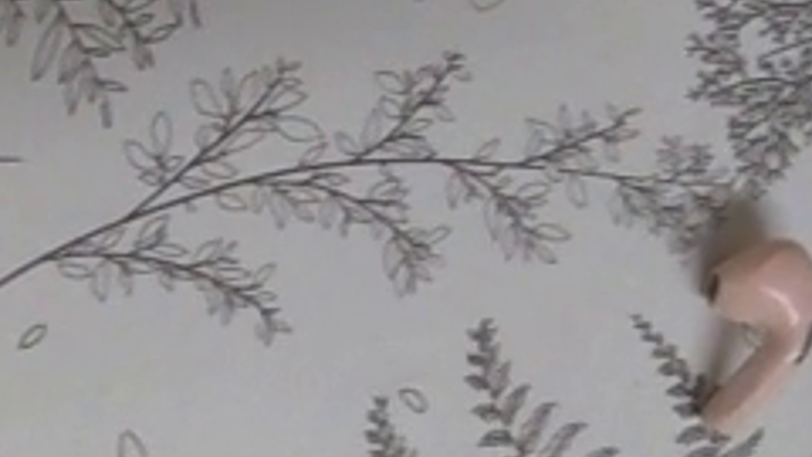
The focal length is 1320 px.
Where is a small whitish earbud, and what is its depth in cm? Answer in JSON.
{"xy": [762, 289], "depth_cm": 20.4}
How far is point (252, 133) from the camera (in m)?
0.181
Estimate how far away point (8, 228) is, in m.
0.169
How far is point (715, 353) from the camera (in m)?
0.214
